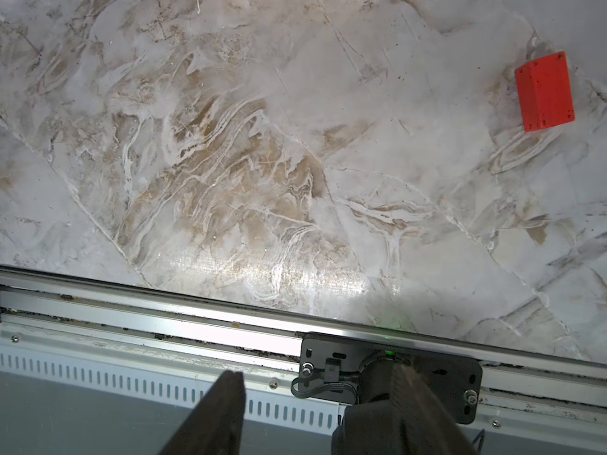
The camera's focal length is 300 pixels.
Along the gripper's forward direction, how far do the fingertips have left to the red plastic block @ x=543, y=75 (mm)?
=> 230 mm.
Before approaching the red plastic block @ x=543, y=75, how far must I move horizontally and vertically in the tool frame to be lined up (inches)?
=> Right: 7.7 in, up: 2.7 in.
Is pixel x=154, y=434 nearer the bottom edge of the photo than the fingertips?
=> Yes.
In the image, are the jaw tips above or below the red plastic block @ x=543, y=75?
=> Below.
